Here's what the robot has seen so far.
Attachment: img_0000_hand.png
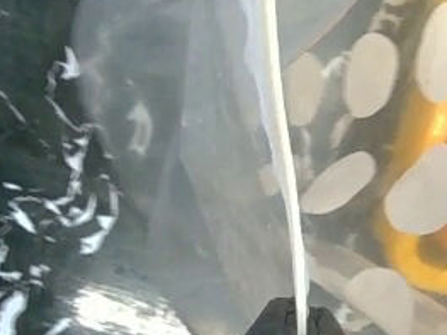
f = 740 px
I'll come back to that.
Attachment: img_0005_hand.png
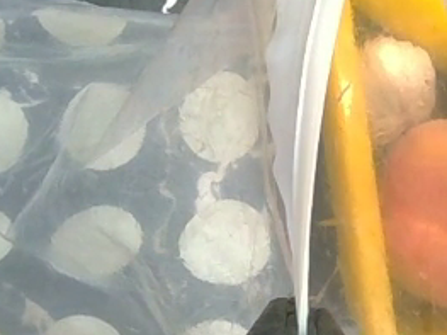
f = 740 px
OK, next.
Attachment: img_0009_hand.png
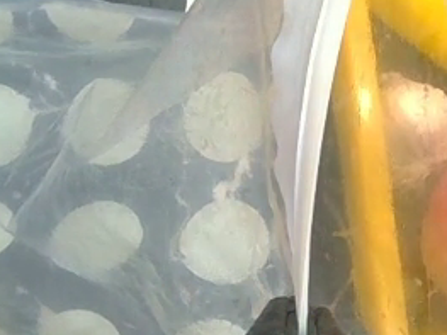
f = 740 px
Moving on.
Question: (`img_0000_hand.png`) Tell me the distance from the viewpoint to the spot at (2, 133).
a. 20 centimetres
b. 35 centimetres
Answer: b

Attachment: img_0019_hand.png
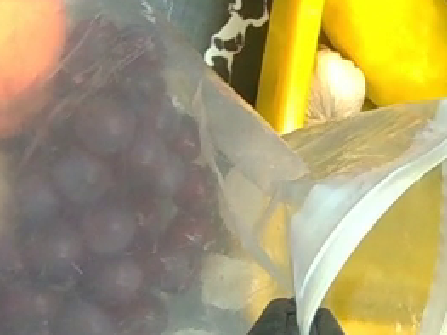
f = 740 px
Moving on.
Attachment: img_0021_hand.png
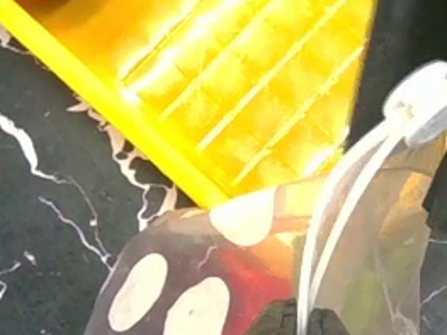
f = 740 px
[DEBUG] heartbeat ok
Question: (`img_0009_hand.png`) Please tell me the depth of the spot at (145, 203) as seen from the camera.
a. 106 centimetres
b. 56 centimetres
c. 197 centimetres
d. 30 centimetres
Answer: d

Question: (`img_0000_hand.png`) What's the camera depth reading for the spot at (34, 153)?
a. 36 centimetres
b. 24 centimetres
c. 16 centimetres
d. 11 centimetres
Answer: a

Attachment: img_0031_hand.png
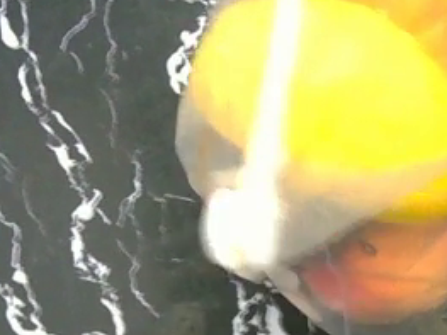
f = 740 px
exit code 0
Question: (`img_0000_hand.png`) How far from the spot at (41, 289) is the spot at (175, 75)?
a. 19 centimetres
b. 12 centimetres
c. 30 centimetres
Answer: b

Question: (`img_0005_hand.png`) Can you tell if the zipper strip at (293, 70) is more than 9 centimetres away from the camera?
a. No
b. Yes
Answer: b

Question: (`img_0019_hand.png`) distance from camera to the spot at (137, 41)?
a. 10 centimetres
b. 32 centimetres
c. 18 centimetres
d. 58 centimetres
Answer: b

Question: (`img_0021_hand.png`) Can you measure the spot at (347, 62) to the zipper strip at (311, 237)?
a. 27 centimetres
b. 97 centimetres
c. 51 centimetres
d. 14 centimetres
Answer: a

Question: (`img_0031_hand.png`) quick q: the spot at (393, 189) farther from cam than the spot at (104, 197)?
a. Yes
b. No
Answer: b

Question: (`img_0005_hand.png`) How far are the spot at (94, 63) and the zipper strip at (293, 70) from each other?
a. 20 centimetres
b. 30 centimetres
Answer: a

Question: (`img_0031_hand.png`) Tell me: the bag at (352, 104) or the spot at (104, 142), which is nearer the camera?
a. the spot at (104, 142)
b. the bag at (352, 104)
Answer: b

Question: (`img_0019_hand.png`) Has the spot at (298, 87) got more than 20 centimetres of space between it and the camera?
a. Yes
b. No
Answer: a

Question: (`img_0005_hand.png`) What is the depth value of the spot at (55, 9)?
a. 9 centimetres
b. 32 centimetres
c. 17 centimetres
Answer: b

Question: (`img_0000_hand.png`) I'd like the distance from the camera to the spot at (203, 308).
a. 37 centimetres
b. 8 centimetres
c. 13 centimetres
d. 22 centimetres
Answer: a

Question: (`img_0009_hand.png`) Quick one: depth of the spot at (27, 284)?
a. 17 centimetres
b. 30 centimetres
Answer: b

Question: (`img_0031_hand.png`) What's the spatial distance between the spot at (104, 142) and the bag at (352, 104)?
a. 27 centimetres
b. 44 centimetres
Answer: a

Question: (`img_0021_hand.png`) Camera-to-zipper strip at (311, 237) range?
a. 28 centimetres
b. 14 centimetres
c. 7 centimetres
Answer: b

